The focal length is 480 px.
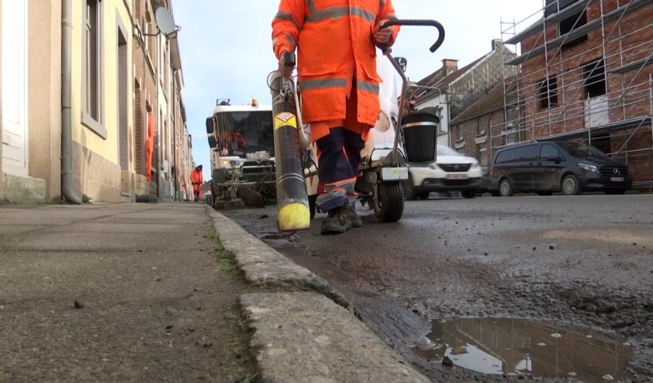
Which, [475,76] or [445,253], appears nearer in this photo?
[445,253]

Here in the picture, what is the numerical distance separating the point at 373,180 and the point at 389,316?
2.84 metres

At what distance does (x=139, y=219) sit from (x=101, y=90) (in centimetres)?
515

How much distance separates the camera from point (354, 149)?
3.86 metres

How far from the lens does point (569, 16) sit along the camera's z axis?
20.0 m

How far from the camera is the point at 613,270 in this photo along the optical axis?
2062 millimetres

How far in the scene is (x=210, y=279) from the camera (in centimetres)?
155

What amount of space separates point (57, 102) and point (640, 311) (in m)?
6.21

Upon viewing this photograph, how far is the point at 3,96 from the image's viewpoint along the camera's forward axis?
16.1 ft

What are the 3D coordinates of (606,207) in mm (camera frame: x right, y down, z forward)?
(3335, 186, 5727)

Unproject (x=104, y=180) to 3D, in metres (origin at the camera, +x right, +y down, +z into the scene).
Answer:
(-3.69, -0.19, 7.97)

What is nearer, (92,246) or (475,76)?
(92,246)

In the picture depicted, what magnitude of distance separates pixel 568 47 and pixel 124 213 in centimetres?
2069

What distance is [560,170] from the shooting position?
13422 mm

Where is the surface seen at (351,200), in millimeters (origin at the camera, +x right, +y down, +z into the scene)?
(202, 71, 3945)

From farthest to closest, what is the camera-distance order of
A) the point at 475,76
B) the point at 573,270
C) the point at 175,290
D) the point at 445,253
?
the point at 475,76, the point at 445,253, the point at 573,270, the point at 175,290

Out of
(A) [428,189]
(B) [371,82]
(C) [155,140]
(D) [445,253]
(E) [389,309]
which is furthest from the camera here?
(C) [155,140]

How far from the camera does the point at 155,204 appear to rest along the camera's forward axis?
9391 millimetres

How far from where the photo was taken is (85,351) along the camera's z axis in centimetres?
89

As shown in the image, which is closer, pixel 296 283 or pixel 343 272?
pixel 296 283

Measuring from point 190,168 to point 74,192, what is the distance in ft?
172

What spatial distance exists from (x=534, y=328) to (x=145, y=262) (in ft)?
4.60

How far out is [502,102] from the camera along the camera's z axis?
2528 cm
